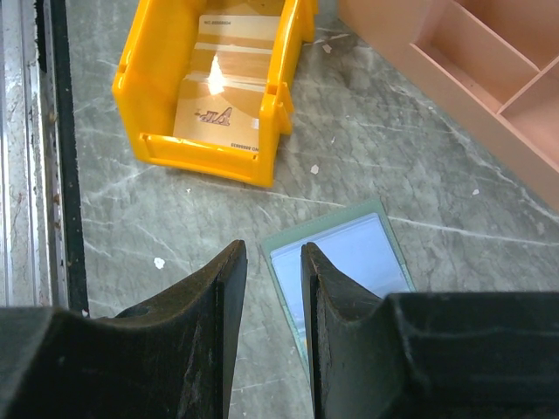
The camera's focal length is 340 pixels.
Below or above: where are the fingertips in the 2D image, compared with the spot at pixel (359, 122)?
Below
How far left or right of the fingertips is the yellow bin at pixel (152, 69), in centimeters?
Left by 10.1 cm
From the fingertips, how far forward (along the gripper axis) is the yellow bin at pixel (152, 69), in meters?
Approximately 0.168 m
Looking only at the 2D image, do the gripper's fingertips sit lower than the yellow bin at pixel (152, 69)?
Yes
